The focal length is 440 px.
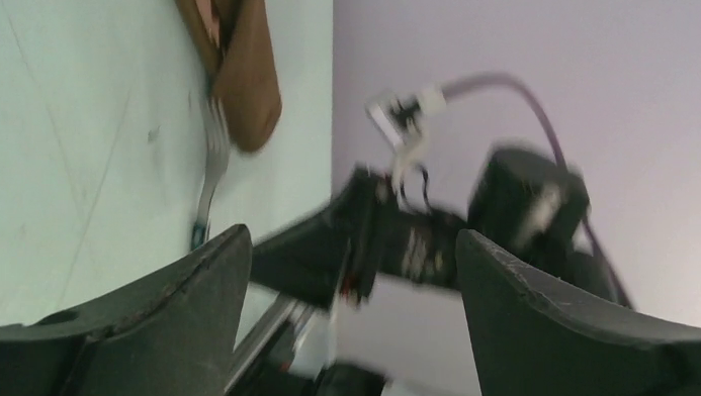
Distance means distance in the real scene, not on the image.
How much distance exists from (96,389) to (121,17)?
264mm

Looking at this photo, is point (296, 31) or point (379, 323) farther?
point (379, 323)

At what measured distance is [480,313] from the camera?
12.0 cm

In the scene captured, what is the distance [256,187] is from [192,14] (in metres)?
0.19

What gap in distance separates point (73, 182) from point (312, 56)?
35.3 centimetres

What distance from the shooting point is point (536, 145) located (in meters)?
0.62

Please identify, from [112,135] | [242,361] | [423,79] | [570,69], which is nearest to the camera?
[112,135]

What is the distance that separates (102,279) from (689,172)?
0.68m

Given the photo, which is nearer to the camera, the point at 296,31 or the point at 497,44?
the point at 296,31

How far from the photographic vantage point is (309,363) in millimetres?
704

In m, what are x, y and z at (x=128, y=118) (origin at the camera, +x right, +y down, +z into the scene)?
(-0.143, -0.051, 0.281)

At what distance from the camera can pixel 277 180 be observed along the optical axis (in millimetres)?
502

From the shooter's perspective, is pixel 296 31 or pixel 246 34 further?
pixel 296 31

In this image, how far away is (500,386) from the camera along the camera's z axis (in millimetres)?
105

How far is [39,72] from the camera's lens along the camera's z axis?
0.724 ft

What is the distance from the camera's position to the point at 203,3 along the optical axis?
0.31 m

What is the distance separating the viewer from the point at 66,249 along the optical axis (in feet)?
0.83

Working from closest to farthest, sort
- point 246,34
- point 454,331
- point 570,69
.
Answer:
1. point 246,34
2. point 570,69
3. point 454,331

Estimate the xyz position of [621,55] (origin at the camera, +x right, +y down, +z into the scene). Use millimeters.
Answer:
(350, -185, 545)

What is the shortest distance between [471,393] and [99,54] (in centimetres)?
80.4

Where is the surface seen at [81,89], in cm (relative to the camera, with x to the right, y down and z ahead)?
(-15.2, -6.1, 24.5)

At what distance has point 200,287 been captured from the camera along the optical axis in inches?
3.95

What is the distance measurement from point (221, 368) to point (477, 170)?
0.59m
